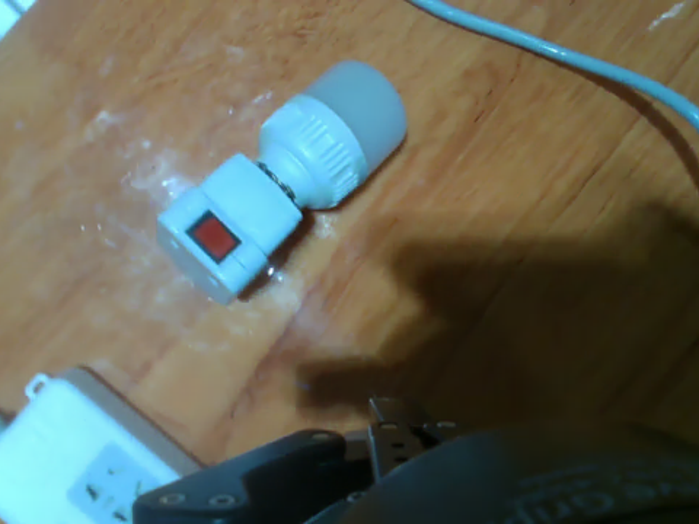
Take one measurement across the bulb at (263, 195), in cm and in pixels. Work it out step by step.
Actual size ≈ 12.0 cm
Opposite edges: (182, 269), (388, 83)
Size in pixels = √((388 - 182)² + (269 - 83)²) = 278 px
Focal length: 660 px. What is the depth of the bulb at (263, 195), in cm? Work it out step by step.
Distance from the camera = focal length × actual size / size in pixels = 660 × 12.0 / 278 = 28.5 cm
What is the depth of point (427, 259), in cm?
33.0
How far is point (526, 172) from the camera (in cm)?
32.7
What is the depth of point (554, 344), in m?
0.330
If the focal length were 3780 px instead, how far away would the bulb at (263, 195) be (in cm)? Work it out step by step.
Distance from the camera = focal length × actual size / size in pixels = 3780 × 12.0 / 278 = 163.2 cm
